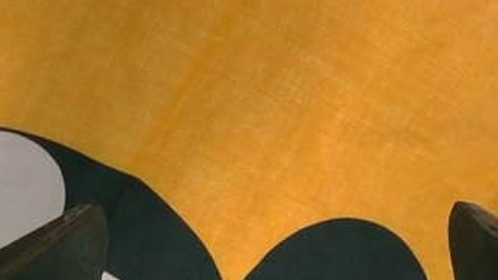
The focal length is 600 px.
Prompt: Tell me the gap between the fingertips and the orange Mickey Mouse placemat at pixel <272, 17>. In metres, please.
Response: 0.173

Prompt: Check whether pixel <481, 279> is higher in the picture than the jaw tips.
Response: no

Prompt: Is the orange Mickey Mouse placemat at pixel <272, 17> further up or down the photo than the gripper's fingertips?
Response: up

